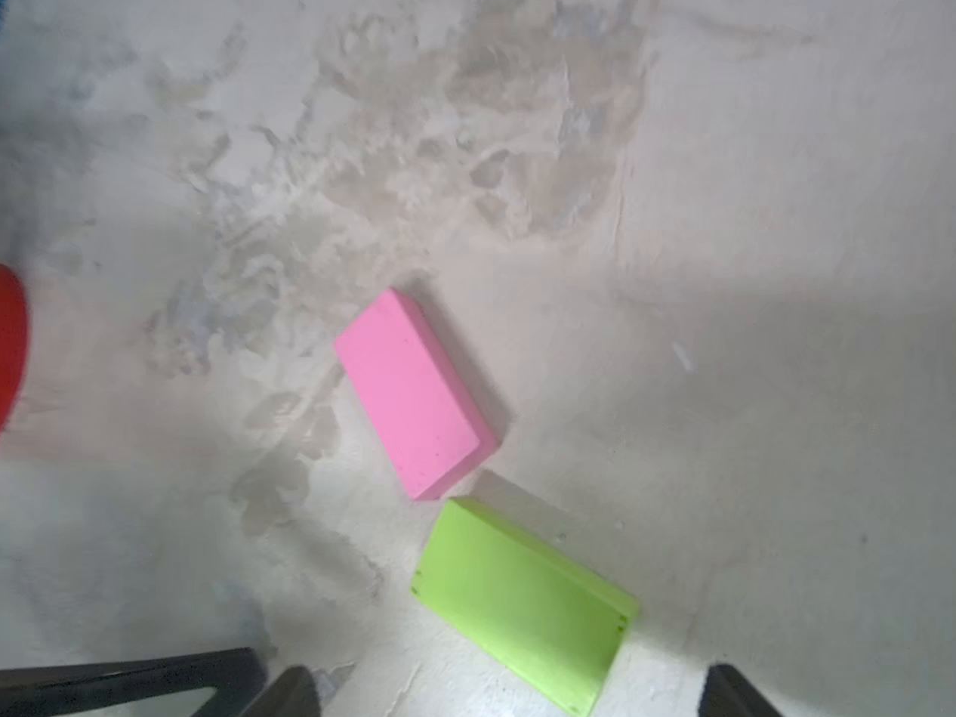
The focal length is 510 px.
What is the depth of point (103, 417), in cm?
24.1
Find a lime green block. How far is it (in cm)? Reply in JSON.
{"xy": [526, 603], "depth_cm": 13.9}
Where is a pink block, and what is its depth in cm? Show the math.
Pixel: (417, 392)
Endpoints: (361, 313), (459, 478)
Size in the image = √((459 - 361)² + (478 - 313)²) = 192 px
Real size ≈ 6.2 cm
Distance = focal length · real size / size in the image = 510 · 6.2 / 192 = 16.5 cm
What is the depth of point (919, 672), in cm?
11.8
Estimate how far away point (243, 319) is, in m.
0.21
